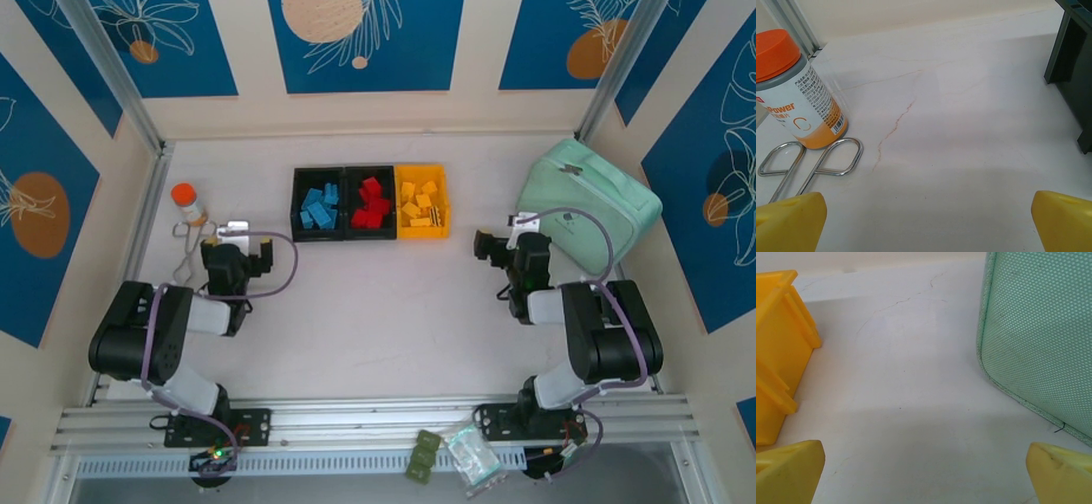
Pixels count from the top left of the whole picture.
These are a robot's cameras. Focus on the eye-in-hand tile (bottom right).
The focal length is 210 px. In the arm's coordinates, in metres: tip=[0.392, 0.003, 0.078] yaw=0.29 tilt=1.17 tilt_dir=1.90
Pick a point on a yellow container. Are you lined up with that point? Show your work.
Yellow container: at (777, 346)
Where the gripper would land if lowered vertically: (932, 486)
Error right in the image ≈ -0.130 m
Error up in the image ≈ 0.098 m
Image right, in the arm's axes = (cos(yaw), sin(yaw)) = (cos(0.29), sin(0.29)) = (0.958, 0.286)
Image up, in the arm's axes = (-sin(yaw), cos(yaw)) = (-0.286, 0.958)
Move = error right × image right + error up × image up = -0.130 × (0.958, 0.286) + 0.098 × (-0.286, 0.958) = (-0.153, 0.057) m
Target = tip + move = (0.392, 0.003) + (-0.153, 0.057) = (0.239, 0.060) m
Distance to move = √((-0.153)² + 0.057²) = 0.163 m
Lined up (within 0.02 m)? 0.163 ≥ 0.02, so no
